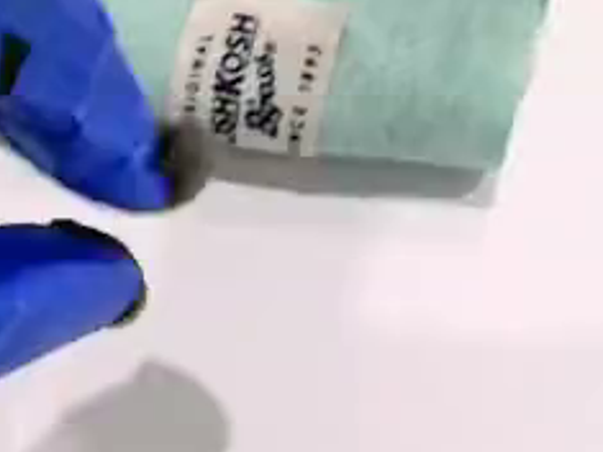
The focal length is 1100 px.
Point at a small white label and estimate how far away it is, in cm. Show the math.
Pixel: (260, 47)
Opposite edges: (181, 51), (328, 85)
Apparent size = √((328 − 181)² + (85 − 51)²) = 151 px
Physical size ≈ 1.9 cm
Distance = focal length × physical size ÷ apparent size = 1100 × 1.9 ÷ 151 = 13.8 cm
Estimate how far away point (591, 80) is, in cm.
14.6
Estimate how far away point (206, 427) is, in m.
0.13
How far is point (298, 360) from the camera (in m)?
0.14
